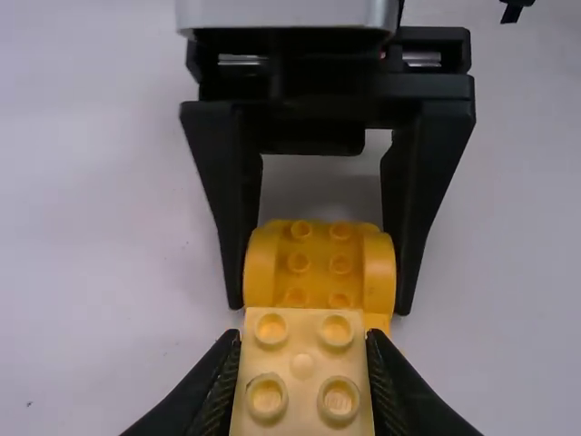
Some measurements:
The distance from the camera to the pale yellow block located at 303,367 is 3.6 inches.
